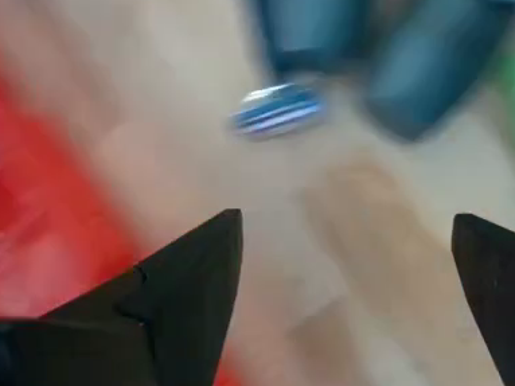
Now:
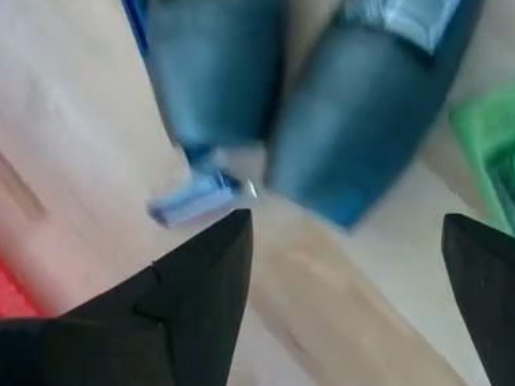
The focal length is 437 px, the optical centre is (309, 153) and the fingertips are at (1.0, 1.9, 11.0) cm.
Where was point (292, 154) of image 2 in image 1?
[390, 69]
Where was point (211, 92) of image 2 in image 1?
[326, 12]
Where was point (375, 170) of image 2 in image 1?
[453, 87]
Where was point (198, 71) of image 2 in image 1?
out of view
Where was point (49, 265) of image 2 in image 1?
[118, 169]
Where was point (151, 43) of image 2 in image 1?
out of view
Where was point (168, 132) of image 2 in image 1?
[265, 49]
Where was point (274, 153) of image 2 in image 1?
[375, 67]
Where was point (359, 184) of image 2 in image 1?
[432, 103]
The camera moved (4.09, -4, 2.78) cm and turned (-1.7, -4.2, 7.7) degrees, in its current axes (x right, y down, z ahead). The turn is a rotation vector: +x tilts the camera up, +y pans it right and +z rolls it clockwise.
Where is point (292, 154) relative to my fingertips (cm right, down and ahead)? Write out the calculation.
Match in image 1: (390, 69)
Lens distortion: small
Without the rotation = (390, 69) rotated by (1.7, 4.2, -7.7) degrees = (411, 42)
Shift in x = 411 - 292 = 119 px
Pixels from centre = 411 - 309 = 102 px
Depth = (focal length · move right - pixels from centre · move ahead) / shift = (437 · 4.09 - 102 · 2.78) / 119 = (1787.33 - 283.56) / 119 = 1503.77 / 119 = 12.6 cm
Right of the camera = (x - centre x) · depth / focal length = (292 - 309) · 12.6 / 437 = -0.5 cm
Down from the camera = (y - centre y) · depth / focal length = (154 - 153) · 12.6 / 437 = 0.0 cm
From the fingertips = (right, down, depth) - fingertips = (-0.5, 0.0, 12.6) - (1.0, 1.9, 11.0) = (-1.5, -1.9, 1.6) cm
Between the fingers? no
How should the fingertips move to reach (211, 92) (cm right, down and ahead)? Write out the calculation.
Match in image 1: (326, 12)
Lens distortion: small
Without the rotation = (326, 12) rotated by (1.7, 4.2, -7.7) degrees = (338, -6)
Shift in x = 338 - 211 = 127 px
Pixels from centre = 338 - 309 = 29 px
Depth = (focal length · move right - pixels from centre · move ahead) / shift = (437 · 4.09 - 29 · 2.78) / 127 = (1787.33 - 80.62) / 127 = 1706.71 / 127 = 13.4 cm
Right of the camera = (x - centre x) · depth / focal length = (211 - 309) · 13.4 / 437 = -3.0 cm
Down from the camera = (y - centre y) · depth / focal length = (92 - 153) · 13.4 / 437 = -1.9 cm
From the fingertips = (right, down, depth) - fingertips = (-3.0, -1.9, 13.4) - (1.0, 1.9, 11.0) = (-4.0, -3.8, 2.4) cm
Between the fingers? no
